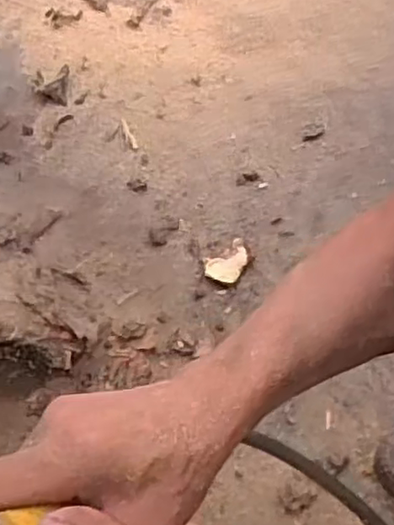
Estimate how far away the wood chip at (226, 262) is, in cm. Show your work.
Edge pixels: (205, 276), (248, 249)
Actual span ≈ 6.6 cm
Apparent span = √((248 - 205)² + (276 - 249)²) = 51 px
Focal length ≈ 660 px
Depth = focal length × actual span / apparent span = 660 × 6.6 / 51 = 85.4 cm
